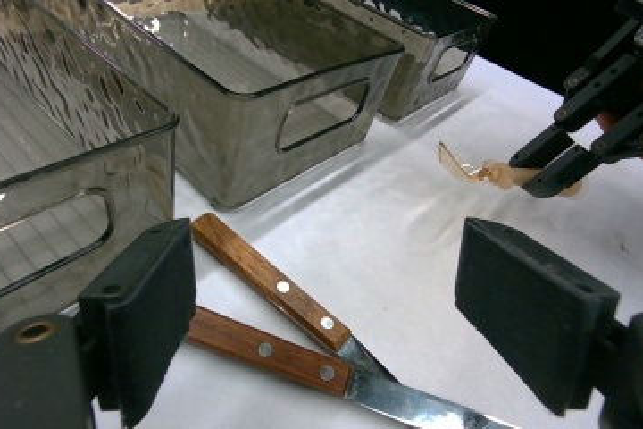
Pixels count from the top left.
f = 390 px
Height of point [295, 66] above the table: 20mm.
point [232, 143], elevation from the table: 49mm.
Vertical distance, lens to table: 165mm.
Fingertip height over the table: 83mm.
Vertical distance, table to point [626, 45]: 115mm.
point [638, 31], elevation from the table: 124mm.
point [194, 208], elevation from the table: 0mm.
